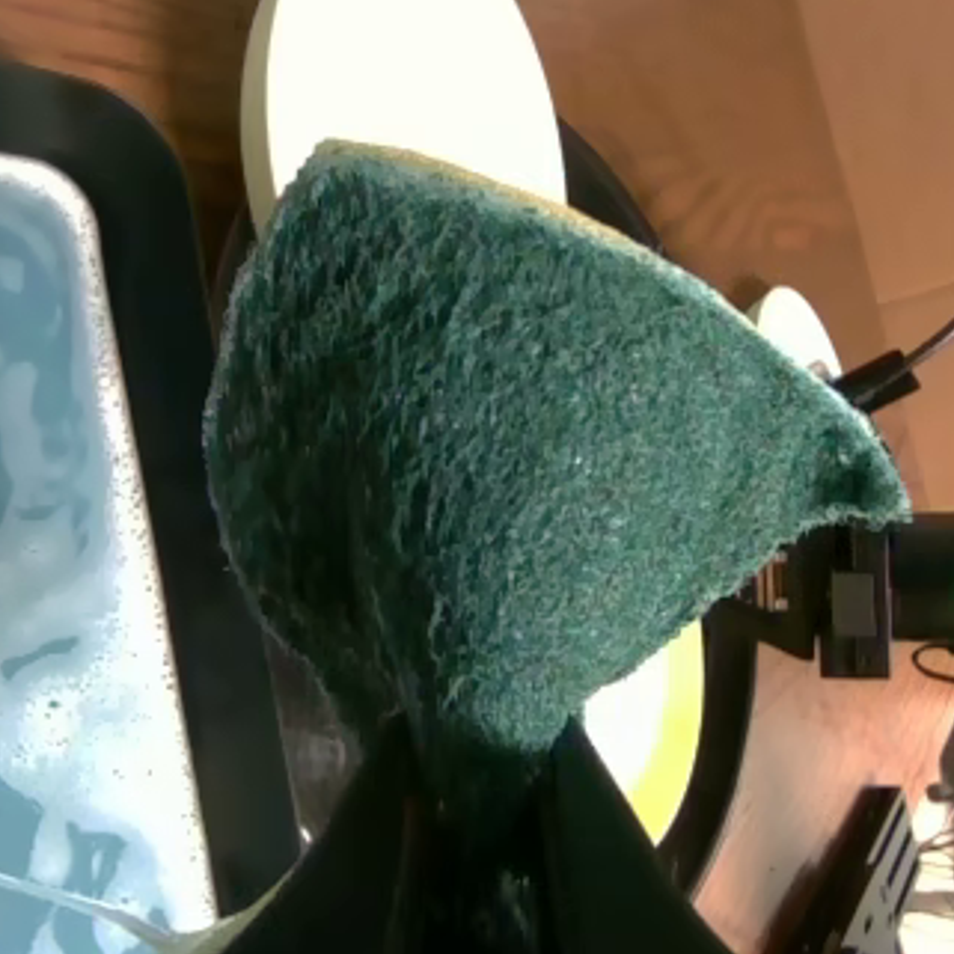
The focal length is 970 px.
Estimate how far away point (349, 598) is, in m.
0.092
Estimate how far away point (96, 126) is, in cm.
23.9
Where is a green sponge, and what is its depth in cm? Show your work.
Location: (527, 450)
Opposite edges: (315, 151), (655, 650)
Span in pixels = sqrt((655 - 315)^2 + (650 - 151)^2) = 604 px
True span: about 5.6 cm
Depth = focal length * true span / span in pixels = 970 * 5.6 / 604 = 9.0 cm
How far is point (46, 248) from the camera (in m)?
0.249
